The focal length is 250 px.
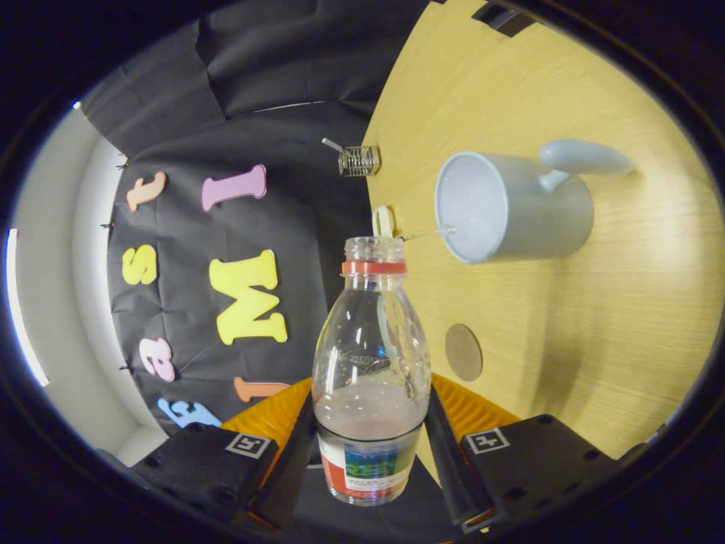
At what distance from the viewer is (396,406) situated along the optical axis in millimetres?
91

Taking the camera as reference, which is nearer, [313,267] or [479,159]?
[479,159]

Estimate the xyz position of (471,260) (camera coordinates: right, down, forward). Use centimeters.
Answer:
(5.9, -0.8, 12.4)

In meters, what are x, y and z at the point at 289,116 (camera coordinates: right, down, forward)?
(-0.313, -0.760, 0.819)

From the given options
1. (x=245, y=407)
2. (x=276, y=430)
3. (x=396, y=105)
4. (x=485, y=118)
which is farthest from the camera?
(x=245, y=407)

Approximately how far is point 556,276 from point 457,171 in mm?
131

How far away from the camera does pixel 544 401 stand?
161mm

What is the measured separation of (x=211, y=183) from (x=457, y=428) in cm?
108.6

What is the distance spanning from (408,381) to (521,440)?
2.26 inches

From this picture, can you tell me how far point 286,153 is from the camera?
819mm

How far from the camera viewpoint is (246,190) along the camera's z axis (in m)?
0.808

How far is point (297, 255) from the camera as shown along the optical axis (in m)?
0.804

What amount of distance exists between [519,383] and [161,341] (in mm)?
1212

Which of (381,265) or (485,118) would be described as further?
(485,118)

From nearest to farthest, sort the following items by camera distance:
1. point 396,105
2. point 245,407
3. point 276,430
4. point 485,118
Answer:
point 276,430 < point 485,118 < point 396,105 < point 245,407

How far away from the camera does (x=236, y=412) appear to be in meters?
0.780

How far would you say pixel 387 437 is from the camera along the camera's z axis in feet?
0.283

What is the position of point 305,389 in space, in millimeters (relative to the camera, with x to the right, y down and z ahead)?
(-32, 73, 118)

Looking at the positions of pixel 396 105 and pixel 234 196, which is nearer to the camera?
pixel 396 105

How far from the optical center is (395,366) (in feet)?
0.312

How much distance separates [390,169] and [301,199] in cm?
40.3

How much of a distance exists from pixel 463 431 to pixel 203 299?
0.967m

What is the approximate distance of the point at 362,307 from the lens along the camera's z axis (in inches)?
4.04
